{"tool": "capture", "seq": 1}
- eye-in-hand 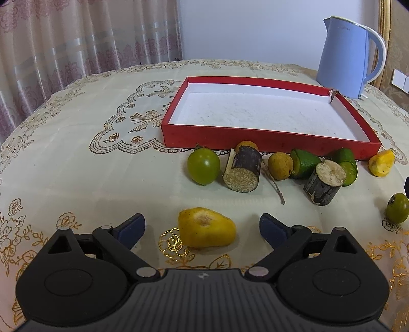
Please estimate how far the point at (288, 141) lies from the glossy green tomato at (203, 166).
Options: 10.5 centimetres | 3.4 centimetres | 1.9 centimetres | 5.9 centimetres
10.5 centimetres
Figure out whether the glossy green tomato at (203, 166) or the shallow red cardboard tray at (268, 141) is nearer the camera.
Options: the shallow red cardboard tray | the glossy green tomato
the glossy green tomato
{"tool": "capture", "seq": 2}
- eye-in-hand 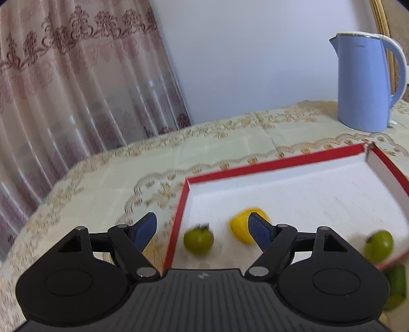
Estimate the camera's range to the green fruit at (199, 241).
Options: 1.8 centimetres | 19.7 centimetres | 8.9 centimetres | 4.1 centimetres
19.7 centimetres
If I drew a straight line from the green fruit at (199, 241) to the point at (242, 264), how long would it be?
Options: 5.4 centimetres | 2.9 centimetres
5.4 centimetres
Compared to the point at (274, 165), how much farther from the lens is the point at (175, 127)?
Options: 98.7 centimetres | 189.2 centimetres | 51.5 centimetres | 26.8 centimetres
98.7 centimetres
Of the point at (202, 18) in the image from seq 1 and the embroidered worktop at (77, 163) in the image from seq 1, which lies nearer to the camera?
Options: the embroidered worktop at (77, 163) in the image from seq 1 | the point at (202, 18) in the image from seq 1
the embroidered worktop at (77, 163) in the image from seq 1
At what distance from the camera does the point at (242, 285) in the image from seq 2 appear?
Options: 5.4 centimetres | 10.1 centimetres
5.4 centimetres
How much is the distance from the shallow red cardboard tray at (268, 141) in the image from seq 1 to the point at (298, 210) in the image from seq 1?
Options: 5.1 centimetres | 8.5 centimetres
8.5 centimetres
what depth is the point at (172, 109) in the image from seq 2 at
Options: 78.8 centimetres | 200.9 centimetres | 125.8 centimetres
125.8 centimetres
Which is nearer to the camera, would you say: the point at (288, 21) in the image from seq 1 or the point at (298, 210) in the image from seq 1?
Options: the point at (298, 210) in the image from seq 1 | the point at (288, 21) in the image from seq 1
the point at (298, 210) in the image from seq 1
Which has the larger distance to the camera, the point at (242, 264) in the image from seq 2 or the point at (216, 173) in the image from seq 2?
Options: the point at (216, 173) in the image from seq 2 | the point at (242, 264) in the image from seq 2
the point at (216, 173) in the image from seq 2
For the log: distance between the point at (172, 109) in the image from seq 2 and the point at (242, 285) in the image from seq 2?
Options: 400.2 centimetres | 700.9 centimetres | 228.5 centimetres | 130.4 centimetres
130.4 centimetres
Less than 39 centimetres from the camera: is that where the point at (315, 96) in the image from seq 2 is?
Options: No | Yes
No
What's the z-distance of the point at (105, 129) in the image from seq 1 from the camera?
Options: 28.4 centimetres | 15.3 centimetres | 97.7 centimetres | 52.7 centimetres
28.4 centimetres
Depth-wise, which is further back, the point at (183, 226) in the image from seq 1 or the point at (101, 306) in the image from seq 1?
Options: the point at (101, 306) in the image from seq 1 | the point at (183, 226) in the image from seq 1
the point at (183, 226) in the image from seq 1
